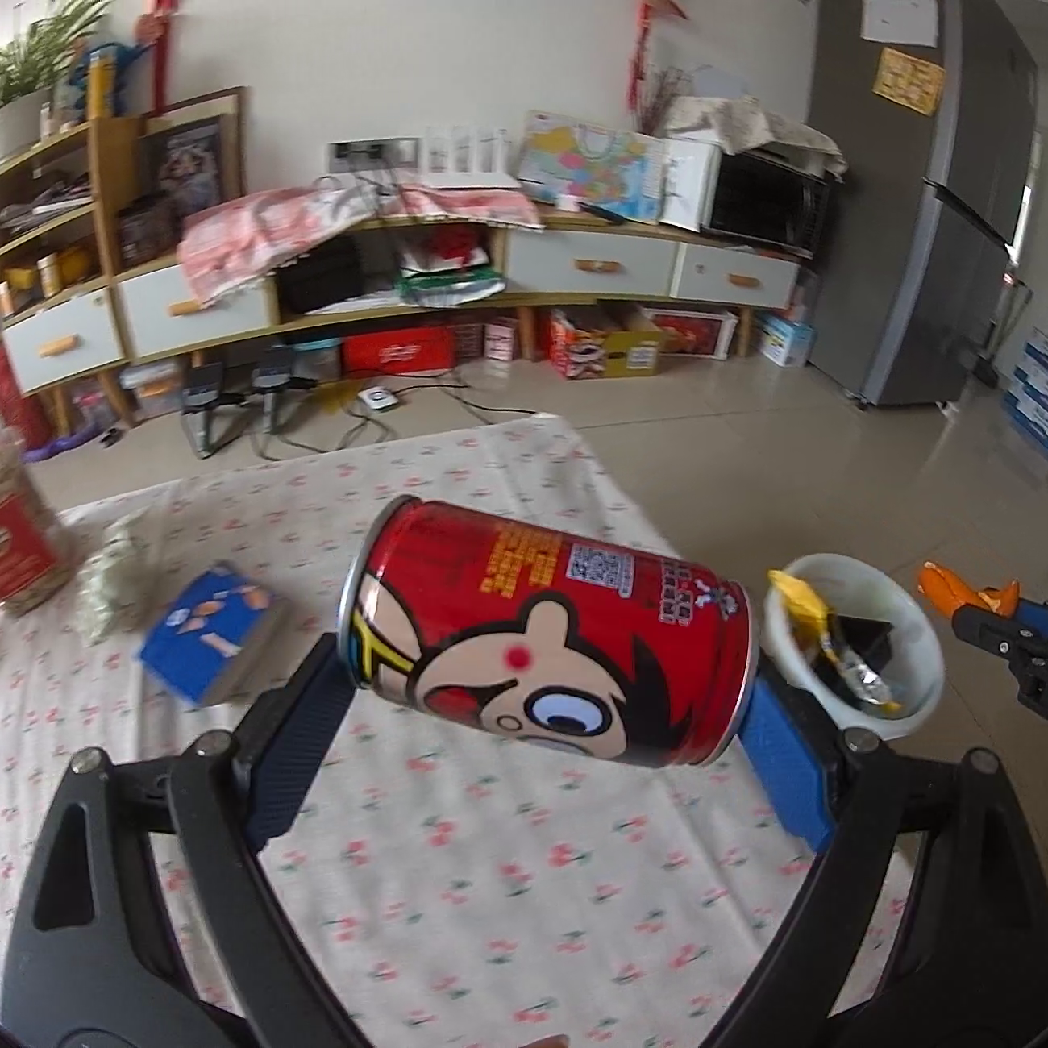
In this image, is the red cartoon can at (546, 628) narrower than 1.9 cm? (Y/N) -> N.
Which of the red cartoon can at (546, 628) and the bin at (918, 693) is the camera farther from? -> The bin.
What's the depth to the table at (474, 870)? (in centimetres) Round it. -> 19 cm.
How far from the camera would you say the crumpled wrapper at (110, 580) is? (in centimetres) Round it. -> 23 cm.
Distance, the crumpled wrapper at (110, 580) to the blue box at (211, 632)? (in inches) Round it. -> 3 in.
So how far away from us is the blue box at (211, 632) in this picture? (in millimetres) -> 252 mm.
